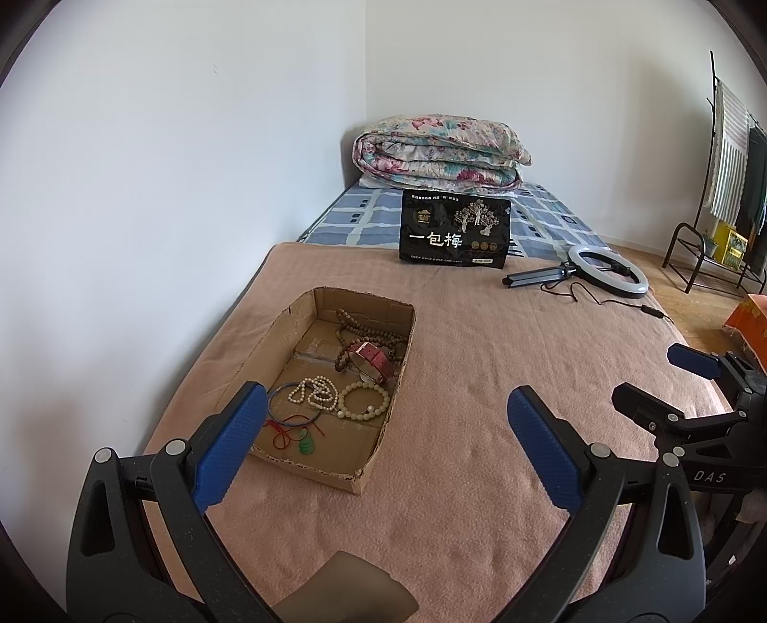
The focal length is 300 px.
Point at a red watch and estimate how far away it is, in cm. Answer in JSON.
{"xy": [371, 361], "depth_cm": 33.2}
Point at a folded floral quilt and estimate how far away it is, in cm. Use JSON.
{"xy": [441, 153], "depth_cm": 107.5}
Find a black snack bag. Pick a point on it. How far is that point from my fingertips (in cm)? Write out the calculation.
Where the fingertips would meet: pixel (383, 379), depth ≈ 13.1 cm
Black snack bag: pixel (456, 227), depth ≈ 58.8 cm
Ahead = object depth - fingertip depth = 58.8 - 13.1 = 45.7 cm
Right of the fingertips ≈ 14.9 cm
Down from the fingertips ≈ -18.8 cm
Straight-line distance = √(ahead² + right² + down²) = √(45.7² + 14.9² + (-18.8)²) = 51.6 cm
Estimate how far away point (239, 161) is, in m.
0.47
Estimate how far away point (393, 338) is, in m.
0.43
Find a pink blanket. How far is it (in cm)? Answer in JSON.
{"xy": [479, 383], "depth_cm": 37.0}
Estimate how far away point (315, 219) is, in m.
0.92
